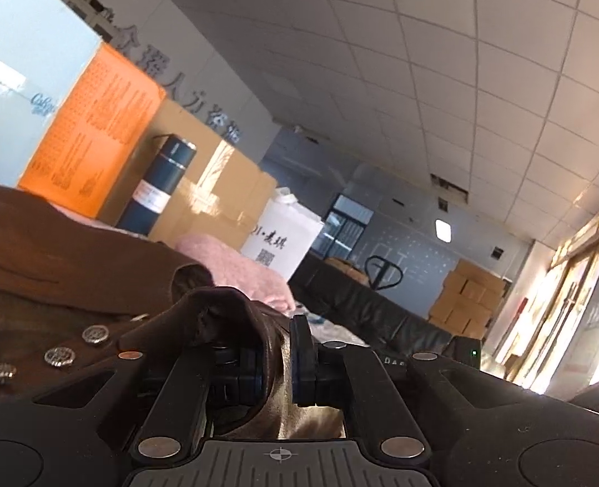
**Question:** Checking: how far is the dark blue flask from my camera right now, in centimeters? Answer 'not visible' if you can't see it.
**Answer:** 72.2 centimetres

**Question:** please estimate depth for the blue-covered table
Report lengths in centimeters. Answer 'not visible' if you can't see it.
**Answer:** not visible

**Question:** farther from camera: the orange board than the spot at (220, 375)? Answer 'not visible' if you can't see it.
**Answer:** yep

**Question:** How far is the spot at (327, 133) from me, looking through this camera, in centimeters?
**Answer:** 574.7 centimetres

**Question:** Please determine whether the spot at (561, 232) is closer to the camera than the spot at (265, 203).
**Answer:** nope

